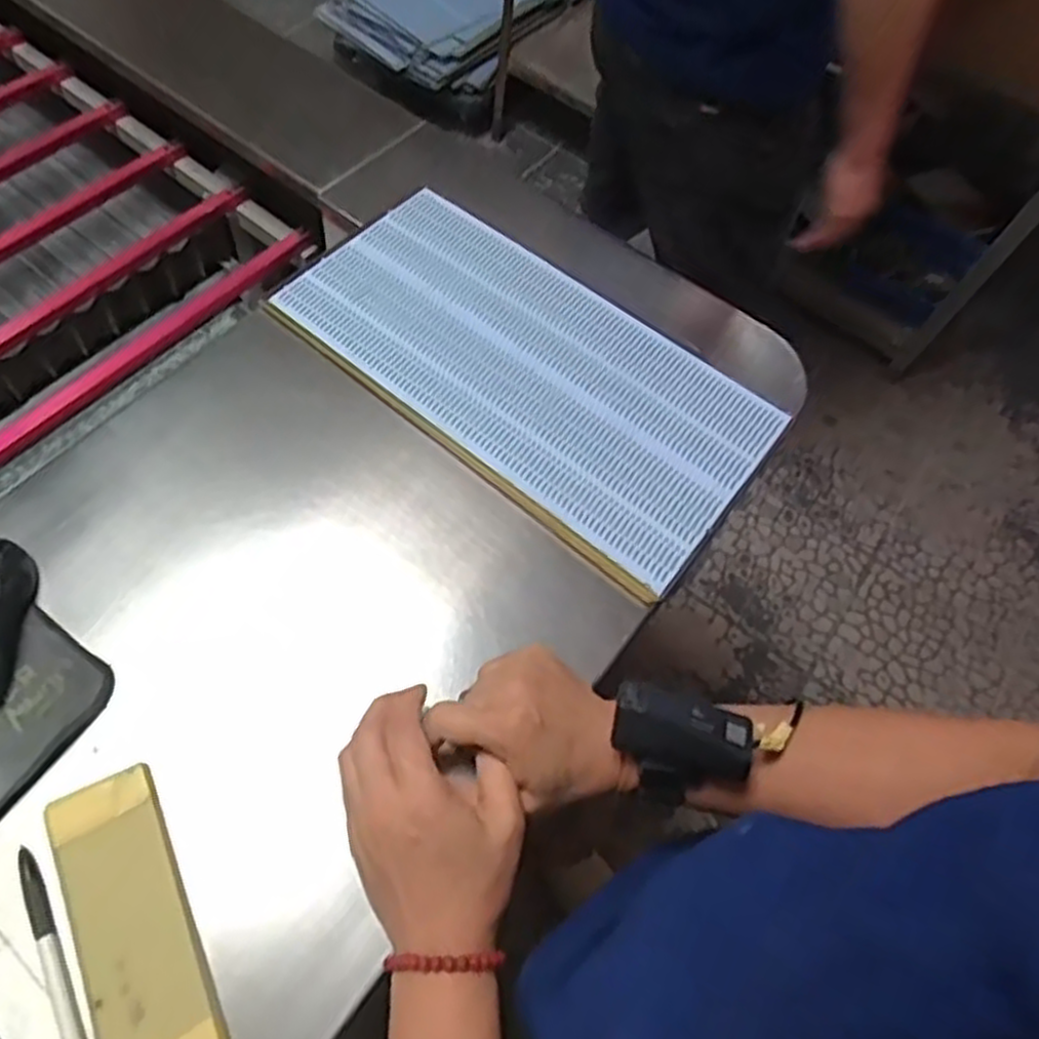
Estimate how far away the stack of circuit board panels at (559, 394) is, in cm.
59.7
